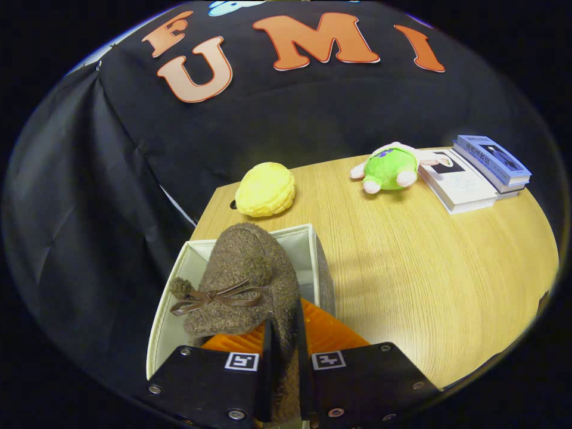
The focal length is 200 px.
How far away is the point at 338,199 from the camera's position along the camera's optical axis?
48.0cm

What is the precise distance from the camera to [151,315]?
22.87 inches

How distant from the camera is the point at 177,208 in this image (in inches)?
35.54

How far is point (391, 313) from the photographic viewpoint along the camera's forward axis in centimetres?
23.8

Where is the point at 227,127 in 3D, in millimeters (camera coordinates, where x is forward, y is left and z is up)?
(646, 216, 379)

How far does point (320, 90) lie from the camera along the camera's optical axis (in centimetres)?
51.2

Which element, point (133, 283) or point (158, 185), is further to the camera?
point (158, 185)

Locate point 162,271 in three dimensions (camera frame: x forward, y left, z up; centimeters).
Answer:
(74.3, 57.6, -29.7)

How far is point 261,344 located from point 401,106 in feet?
2.559

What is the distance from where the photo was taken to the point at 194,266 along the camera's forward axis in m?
0.259

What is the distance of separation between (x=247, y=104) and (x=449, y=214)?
0.711 m

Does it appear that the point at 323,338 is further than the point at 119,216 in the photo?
No

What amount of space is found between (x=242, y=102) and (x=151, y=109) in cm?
42.2

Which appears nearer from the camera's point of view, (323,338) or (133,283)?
(323,338)

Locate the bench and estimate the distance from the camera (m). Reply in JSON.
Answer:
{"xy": [434, 280], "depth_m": 0.247}

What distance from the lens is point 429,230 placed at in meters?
0.324

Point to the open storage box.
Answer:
(308, 251)

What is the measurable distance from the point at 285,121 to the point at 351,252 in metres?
0.539

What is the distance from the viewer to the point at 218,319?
0.100 m
